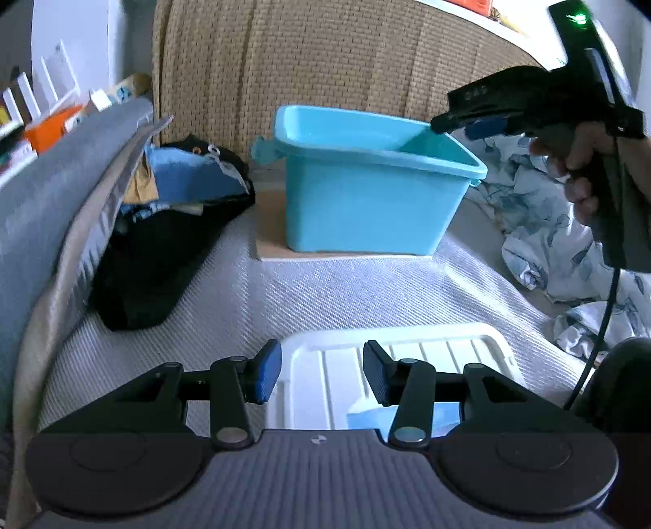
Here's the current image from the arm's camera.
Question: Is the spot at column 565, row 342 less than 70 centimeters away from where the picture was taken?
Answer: Yes.

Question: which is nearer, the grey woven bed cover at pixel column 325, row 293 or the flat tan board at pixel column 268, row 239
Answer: The grey woven bed cover.

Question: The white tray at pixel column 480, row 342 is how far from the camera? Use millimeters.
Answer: 296 millimeters.

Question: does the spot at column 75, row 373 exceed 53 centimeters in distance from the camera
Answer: No.

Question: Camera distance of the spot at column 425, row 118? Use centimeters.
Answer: 56.9 centimeters.

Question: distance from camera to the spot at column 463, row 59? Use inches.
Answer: 19.4 inches.

